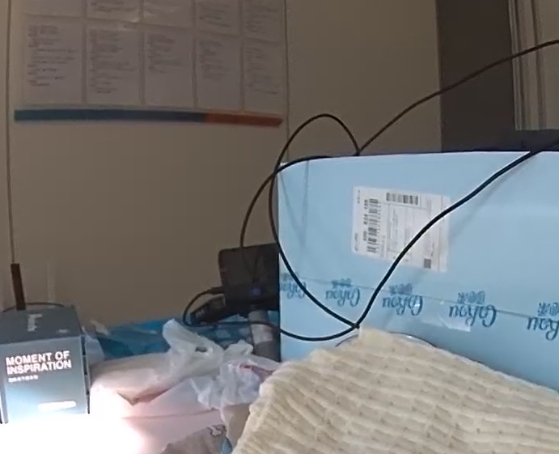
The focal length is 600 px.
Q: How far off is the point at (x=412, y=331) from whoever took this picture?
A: approx. 58.9 centimetres
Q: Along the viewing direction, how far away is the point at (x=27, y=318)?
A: approx. 72.4 centimetres
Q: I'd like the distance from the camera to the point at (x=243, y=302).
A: approx. 80.9 centimetres
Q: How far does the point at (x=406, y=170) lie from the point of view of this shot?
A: approx. 58.6 centimetres
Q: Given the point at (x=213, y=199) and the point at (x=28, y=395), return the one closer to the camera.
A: the point at (x=28, y=395)
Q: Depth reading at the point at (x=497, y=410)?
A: approx. 42.1 centimetres
